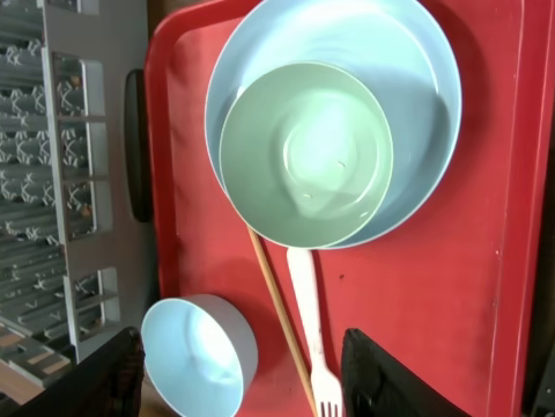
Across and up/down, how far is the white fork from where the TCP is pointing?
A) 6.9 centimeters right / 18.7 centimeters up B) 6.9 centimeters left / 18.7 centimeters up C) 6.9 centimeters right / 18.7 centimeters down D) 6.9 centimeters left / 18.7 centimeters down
C

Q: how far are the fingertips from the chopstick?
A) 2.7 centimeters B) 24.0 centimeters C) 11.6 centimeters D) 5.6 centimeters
B

